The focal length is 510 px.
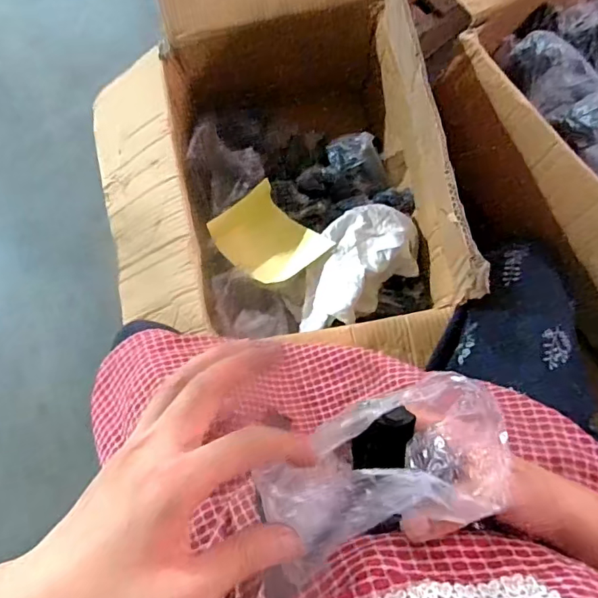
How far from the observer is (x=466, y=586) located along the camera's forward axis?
0.908 ft

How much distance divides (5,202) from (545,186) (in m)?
1.165

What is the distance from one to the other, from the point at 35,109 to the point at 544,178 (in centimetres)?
125.2

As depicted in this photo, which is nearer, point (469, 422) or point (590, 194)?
point (469, 422)

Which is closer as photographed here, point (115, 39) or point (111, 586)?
point (111, 586)

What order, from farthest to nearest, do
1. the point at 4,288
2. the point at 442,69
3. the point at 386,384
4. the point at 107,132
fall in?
the point at 4,288 > the point at 107,132 > the point at 442,69 > the point at 386,384

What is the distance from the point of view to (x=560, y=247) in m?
0.646

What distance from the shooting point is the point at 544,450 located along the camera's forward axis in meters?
0.451

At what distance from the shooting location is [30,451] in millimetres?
1053

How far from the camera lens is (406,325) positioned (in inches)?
27.45

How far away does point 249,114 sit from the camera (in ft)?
2.925

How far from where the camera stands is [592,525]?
12.93 inches

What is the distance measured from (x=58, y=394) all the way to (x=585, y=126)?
3.533ft

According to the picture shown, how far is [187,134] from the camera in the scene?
2.795 ft

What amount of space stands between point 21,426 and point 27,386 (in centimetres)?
8.3

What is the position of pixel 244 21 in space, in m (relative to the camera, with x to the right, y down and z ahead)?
(-0.086, -0.440, 0.811)

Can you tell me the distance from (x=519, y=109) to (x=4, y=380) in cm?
110.9

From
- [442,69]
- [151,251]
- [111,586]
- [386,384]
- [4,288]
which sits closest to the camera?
[111,586]

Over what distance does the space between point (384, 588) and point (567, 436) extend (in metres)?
0.266

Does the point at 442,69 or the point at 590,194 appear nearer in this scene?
the point at 590,194

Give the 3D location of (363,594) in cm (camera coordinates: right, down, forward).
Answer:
(3.5, 16.1, 27.6)

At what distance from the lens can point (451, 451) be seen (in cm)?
30.1

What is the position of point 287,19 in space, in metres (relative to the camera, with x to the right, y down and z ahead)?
(-0.019, -0.455, 0.834)
